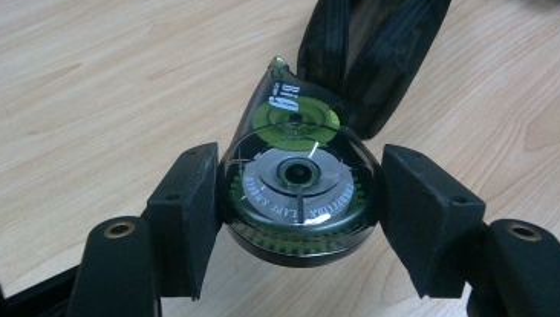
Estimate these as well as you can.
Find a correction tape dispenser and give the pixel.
(x=293, y=186)
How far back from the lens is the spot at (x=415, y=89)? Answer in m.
It's about 0.255 metres away.
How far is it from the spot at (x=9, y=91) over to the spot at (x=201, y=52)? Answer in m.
Estimated: 0.150 metres.
